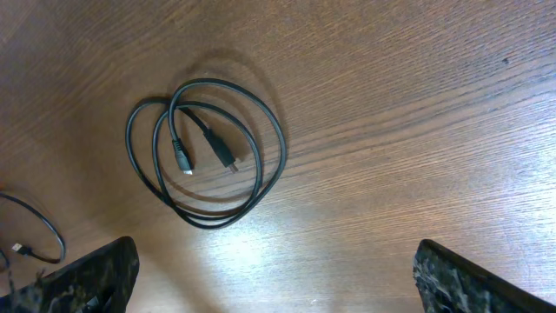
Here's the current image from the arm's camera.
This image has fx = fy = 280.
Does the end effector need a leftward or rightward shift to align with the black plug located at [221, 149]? left
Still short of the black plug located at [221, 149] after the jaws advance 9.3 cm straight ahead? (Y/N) Y.
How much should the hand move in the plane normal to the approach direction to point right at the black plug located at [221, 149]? Left: 5.6 cm, then down: 4.2 cm.
